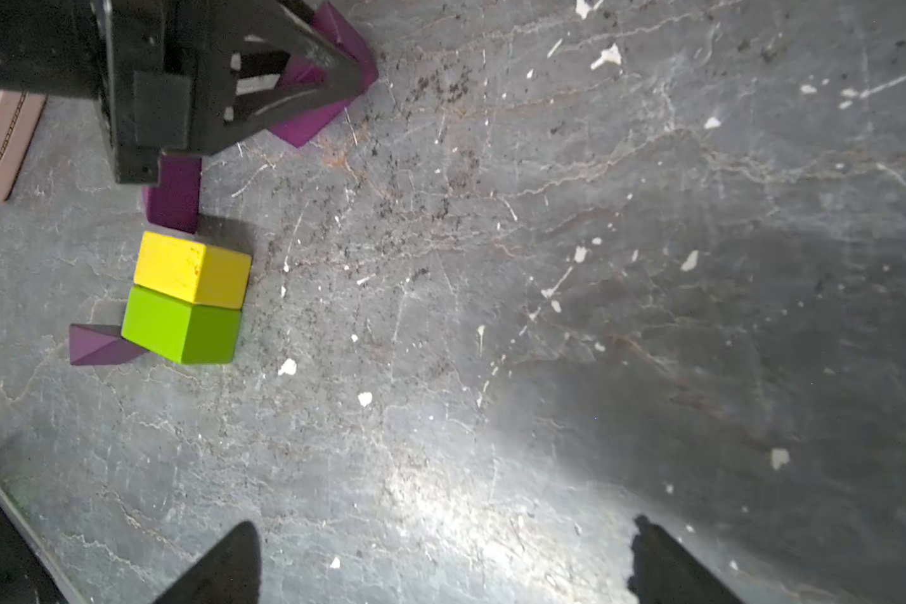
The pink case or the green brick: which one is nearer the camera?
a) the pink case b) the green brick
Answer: b)
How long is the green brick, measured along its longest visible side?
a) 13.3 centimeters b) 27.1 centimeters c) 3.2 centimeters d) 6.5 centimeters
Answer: d)
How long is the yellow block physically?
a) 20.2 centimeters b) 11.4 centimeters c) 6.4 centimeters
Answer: c)
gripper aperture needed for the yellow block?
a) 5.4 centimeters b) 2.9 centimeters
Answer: b)
